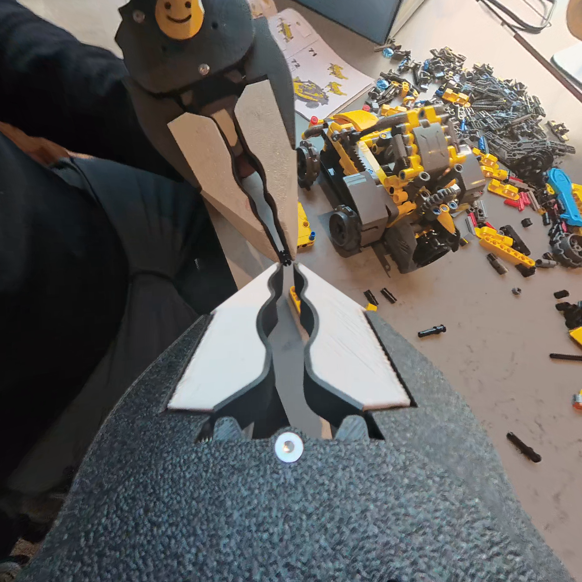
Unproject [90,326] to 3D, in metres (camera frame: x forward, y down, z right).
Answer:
(0.241, 0.035, -0.198)

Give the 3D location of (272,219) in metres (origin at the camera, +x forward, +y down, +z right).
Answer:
(0.241, -0.070, -0.019)

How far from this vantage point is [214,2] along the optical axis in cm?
13.1

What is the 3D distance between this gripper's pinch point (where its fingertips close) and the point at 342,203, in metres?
0.123

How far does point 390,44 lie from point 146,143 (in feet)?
1.258

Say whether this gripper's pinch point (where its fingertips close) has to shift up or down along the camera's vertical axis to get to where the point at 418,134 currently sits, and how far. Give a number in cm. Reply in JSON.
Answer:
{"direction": "up", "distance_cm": 9.9}

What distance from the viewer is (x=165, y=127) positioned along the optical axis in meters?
0.139

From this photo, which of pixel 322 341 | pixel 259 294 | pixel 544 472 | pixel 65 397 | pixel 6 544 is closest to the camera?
pixel 322 341

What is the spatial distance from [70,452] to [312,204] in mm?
330

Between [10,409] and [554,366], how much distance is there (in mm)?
466

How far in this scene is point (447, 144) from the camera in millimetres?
187

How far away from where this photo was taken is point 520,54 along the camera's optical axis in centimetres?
39.9

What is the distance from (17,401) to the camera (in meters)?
0.195

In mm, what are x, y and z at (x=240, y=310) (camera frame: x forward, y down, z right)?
(98, 8, -20)

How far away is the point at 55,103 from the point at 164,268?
0.623ft

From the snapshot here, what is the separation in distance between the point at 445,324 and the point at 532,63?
49.9 cm

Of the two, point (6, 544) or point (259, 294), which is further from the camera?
point (6, 544)

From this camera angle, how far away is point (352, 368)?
0.074 metres

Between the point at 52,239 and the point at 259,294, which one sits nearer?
the point at 259,294

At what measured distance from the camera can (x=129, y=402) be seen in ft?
0.211

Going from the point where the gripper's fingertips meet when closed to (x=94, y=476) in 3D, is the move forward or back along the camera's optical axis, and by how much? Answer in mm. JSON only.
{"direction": "back", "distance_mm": 103}

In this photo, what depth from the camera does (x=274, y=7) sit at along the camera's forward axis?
0.346 metres

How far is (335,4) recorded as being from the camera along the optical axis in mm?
353

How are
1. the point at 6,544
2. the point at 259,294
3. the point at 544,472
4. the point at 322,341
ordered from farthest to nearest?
1. the point at 6,544
2. the point at 544,472
3. the point at 259,294
4. the point at 322,341

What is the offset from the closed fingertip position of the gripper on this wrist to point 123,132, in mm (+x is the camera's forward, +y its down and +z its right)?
(70, -131, -152)

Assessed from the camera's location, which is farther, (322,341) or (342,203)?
(342,203)

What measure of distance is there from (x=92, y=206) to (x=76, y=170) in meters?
0.120
